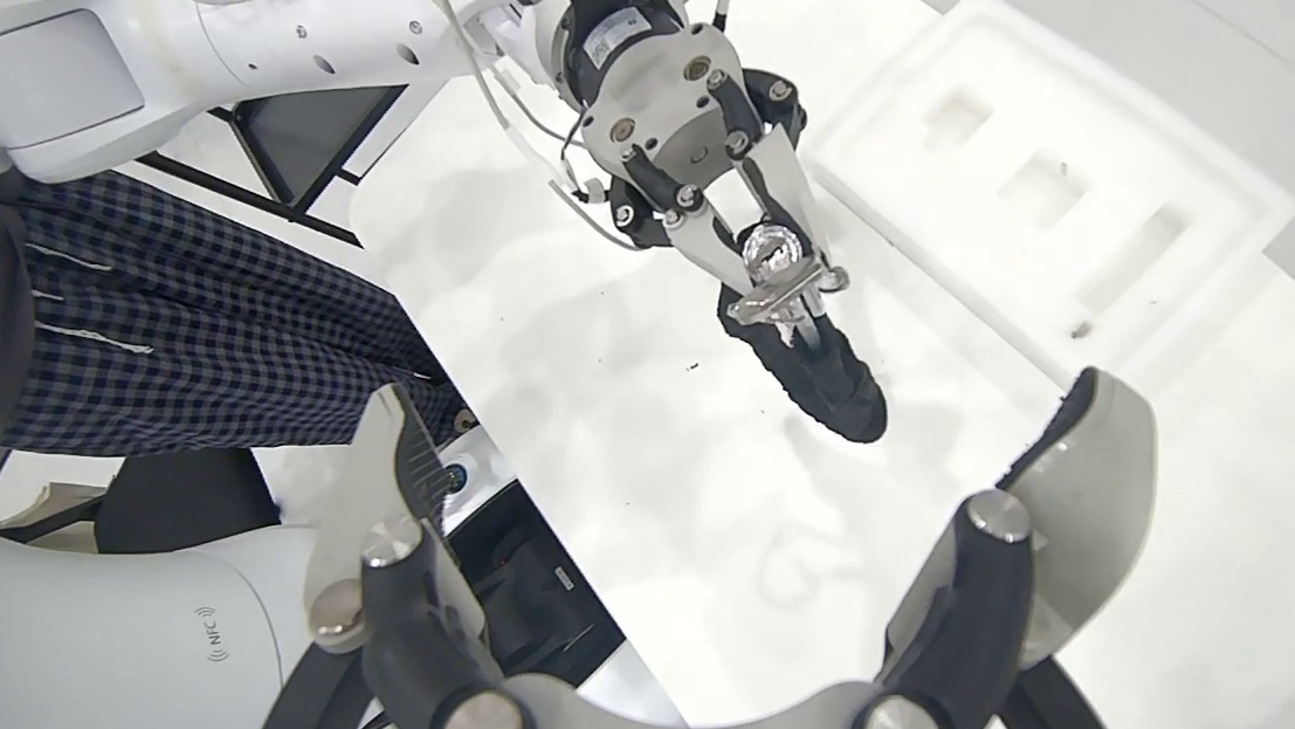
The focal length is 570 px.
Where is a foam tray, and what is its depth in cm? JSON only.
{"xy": [1226, 205], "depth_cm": 38.7}
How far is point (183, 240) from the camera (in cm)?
68.9
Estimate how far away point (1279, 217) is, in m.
0.372
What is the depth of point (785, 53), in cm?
54.4
